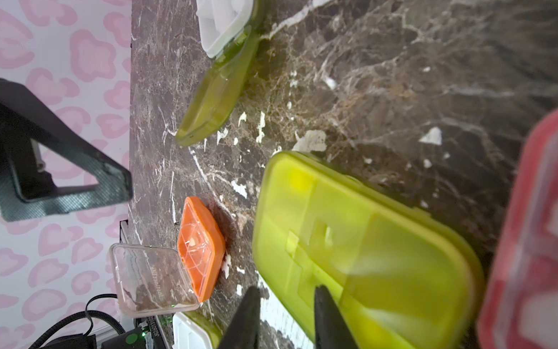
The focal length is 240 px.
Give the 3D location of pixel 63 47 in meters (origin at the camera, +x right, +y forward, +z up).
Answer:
(-0.408, 0.455, 0.225)

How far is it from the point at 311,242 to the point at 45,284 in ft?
2.392

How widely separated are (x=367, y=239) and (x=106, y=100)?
0.616 meters

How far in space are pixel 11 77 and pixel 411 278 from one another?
65.0cm

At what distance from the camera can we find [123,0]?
1.589ft

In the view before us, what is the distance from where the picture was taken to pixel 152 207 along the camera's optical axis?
0.386 metres

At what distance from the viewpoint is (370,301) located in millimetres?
87

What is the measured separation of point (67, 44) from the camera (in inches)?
17.99

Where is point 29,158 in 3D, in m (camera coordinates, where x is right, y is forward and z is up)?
(-0.128, 0.127, 0.008)

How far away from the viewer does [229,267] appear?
0.208m

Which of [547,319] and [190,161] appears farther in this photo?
[190,161]

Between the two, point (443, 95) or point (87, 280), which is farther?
point (87, 280)

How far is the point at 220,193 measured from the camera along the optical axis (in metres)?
0.213

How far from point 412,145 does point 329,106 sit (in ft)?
0.145

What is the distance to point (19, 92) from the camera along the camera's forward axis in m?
0.117

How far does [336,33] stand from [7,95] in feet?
0.510

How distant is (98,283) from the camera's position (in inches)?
24.89

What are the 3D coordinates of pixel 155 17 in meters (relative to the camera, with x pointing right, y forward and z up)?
(-0.173, 0.332, 0.206)

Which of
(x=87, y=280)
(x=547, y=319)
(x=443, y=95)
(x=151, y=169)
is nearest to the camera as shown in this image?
(x=547, y=319)

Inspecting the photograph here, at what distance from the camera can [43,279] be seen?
557 mm

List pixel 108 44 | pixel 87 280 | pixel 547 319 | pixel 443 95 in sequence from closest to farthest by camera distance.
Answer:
1. pixel 547 319
2. pixel 443 95
3. pixel 108 44
4. pixel 87 280

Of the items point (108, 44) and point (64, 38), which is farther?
point (108, 44)

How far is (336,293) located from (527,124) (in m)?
0.082
